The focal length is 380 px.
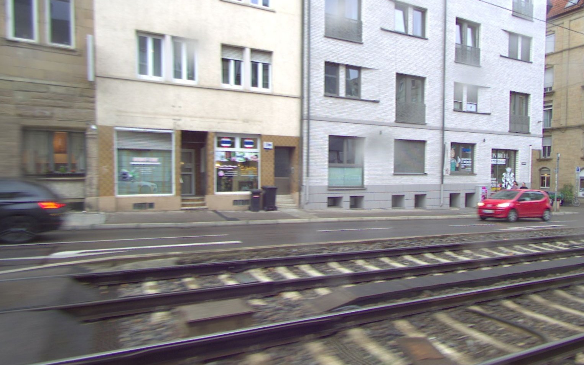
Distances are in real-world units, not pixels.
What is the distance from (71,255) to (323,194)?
40.5 feet

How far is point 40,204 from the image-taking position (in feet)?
29.2

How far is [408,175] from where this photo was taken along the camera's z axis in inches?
808

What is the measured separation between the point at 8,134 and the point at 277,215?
9.66 metres

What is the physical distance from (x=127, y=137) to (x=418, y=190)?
14800mm

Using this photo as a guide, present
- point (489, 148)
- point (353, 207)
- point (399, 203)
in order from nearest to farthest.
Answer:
point (353, 207), point (399, 203), point (489, 148)

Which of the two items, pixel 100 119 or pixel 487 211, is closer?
pixel 100 119

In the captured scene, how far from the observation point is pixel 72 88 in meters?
13.7

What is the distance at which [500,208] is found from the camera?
16908 millimetres

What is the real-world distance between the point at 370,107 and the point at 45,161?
15.2 meters

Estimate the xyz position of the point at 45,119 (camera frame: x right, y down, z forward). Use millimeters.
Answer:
(-8543, -2081, 13372)

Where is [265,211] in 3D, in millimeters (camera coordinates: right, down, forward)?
(-1055, 1147, 15533)

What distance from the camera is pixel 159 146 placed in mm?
15173

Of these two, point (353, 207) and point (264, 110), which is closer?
point (264, 110)

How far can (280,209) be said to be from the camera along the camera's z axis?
16.3 meters

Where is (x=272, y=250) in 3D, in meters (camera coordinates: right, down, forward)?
(-0.40, 1.35, 7.84)

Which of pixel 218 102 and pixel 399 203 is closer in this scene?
pixel 218 102

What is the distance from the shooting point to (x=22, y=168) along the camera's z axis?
13164 millimetres

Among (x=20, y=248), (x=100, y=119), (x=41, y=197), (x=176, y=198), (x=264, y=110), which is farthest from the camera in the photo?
(x=264, y=110)

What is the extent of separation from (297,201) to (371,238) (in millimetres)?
8712

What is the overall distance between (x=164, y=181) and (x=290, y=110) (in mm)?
6274

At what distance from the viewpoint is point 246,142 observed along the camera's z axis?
55.1ft

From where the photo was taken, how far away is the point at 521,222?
1439 cm
